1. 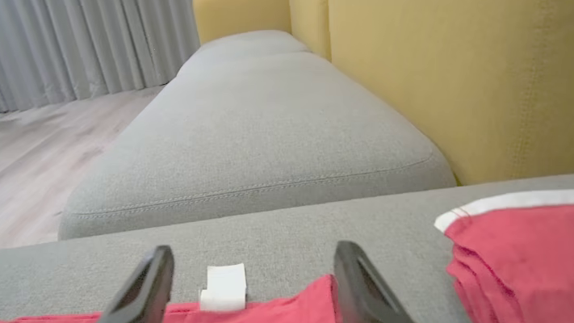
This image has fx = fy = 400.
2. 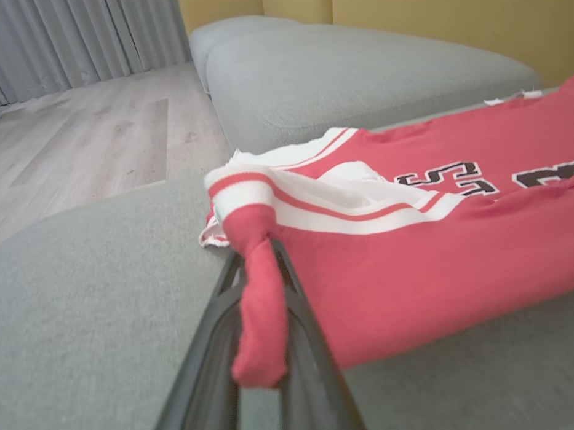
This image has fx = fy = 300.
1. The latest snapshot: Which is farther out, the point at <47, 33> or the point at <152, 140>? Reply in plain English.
From the camera's viewpoint, the farther of the point at <47, 33> and the point at <152, 140> is the point at <47, 33>.
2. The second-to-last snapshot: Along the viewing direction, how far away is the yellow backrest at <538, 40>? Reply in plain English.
The distance from the camera to the yellow backrest at <538, 40> is 17.6 inches.
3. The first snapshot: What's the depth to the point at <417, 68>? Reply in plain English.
Looking through the camera, the point at <417, 68> is about 27.5 inches away.
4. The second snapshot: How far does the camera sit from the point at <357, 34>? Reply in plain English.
The camera is separated from the point at <357, 34> by 35.3 inches.
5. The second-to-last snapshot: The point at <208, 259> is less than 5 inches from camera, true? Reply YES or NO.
NO
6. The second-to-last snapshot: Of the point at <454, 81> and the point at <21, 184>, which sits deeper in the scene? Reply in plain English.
For the point at <454, 81> versus the point at <21, 184>, the deeper object is the point at <21, 184>.
